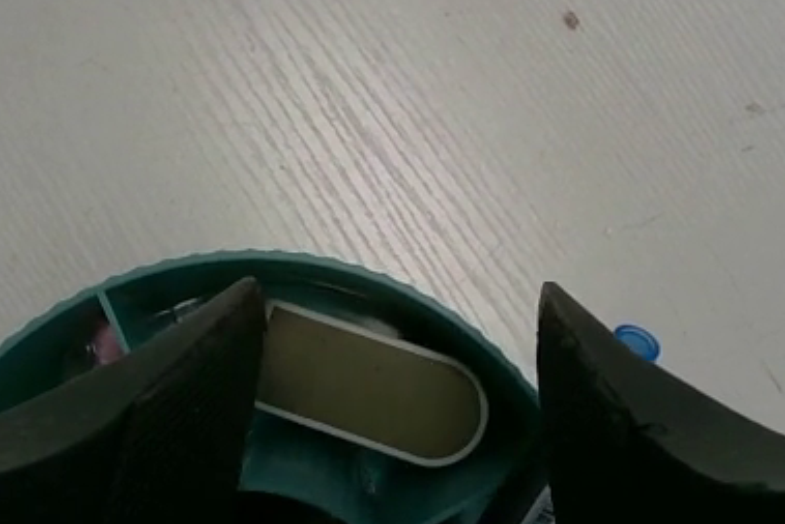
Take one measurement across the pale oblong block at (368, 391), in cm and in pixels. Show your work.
Actual size ≈ 2.3 cm
Opposite edges: (352, 440), (388, 336)
Size in pixels = √((388 − 352)² + (440 − 336)²) = 110 px
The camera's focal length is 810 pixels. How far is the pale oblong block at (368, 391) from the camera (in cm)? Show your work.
Depth = focal length × actual size ÷ size in pixels = 810 × 2.3 ÷ 110 = 16.9 cm
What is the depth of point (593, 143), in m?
0.284
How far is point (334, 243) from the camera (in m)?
0.268
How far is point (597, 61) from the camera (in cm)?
28.9
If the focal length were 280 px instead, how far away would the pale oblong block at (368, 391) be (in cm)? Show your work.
Depth = focal length × actual size ÷ size in pixels = 280 × 2.3 ÷ 110 = 5.9 cm
